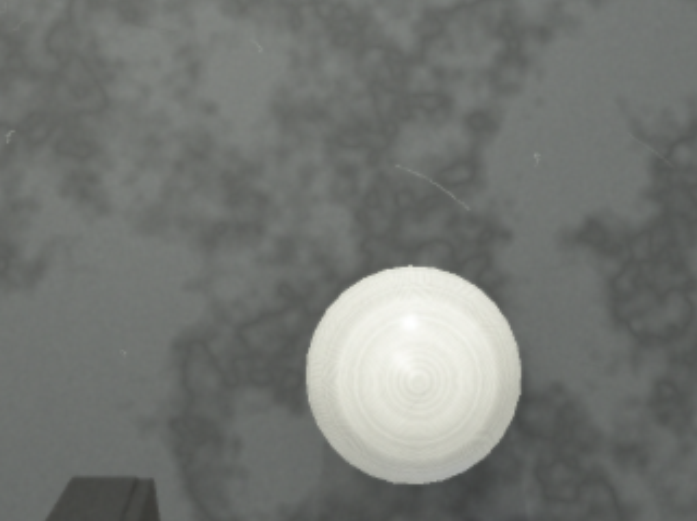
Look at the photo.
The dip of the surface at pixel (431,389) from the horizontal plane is 8°.
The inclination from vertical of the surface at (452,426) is 60°.
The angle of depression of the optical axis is 87°.
